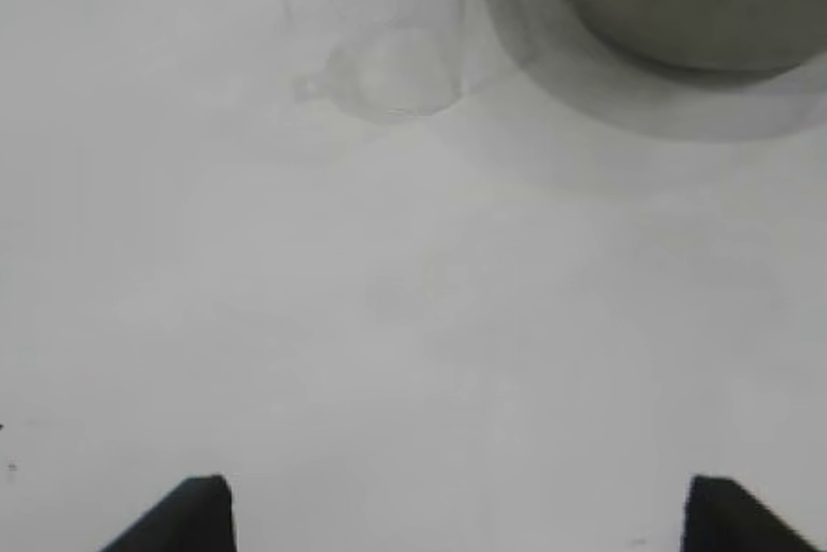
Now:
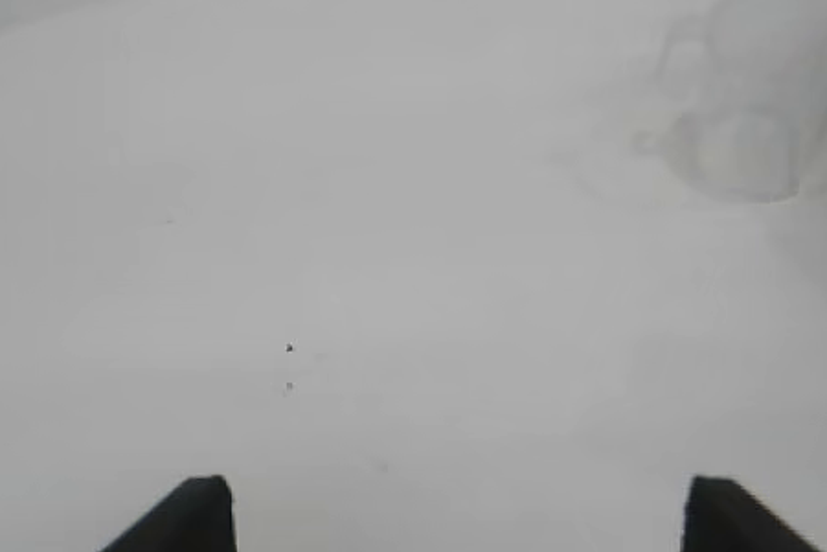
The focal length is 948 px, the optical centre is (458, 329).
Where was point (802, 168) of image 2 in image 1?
[459, 69]
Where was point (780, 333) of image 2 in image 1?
[489, 236]
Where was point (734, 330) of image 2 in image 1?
[446, 247]
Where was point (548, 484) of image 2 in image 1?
[320, 463]
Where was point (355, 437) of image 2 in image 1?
[104, 493]
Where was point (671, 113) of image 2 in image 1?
[319, 51]
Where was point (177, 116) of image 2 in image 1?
out of view
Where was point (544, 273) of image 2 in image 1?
[246, 253]
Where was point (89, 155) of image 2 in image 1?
out of view
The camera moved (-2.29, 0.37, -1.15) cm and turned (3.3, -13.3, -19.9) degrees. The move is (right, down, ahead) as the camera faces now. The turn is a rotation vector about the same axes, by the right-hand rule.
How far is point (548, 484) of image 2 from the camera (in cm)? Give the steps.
Match in image 1: (320, 463)
Lens distortion: small
Without the rotation = (320, 463) rotated by (-3.3, 13.3, 19.9) degrees = (490, 499)
Parallax in x = 490 - 548 = -58 px
Pixels from centre = 490 - 458 = 32 px
Depth = (focal length * move right - pixels from centre * move ahead) / parallax = (948 * (-2.29) - 32 * (-1.15)) / (-58) = (-2170.92 - (-36.8)) / (-58) = -2134.12 / (-58) = 36.8 cm
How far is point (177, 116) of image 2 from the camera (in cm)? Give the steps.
Match in image 1: out of view, so can't triangulate
Estimated depth ~ 50.8 cm
